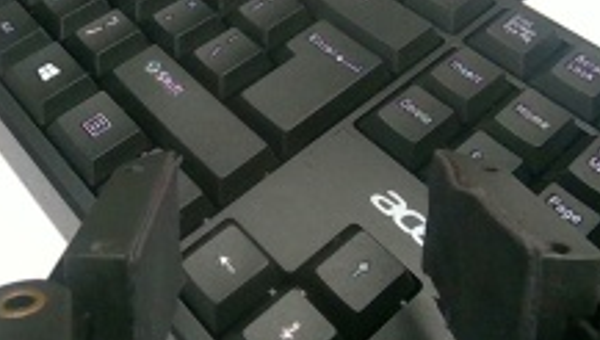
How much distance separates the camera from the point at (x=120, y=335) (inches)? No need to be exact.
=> 3 in.
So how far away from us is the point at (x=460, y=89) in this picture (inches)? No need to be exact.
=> 6 in.
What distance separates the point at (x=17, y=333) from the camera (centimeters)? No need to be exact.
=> 6 cm.
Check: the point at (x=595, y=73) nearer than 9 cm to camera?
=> Nope.
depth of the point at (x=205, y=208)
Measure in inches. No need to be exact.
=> 5 in.
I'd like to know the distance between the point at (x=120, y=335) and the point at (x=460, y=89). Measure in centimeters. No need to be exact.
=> 10 cm.
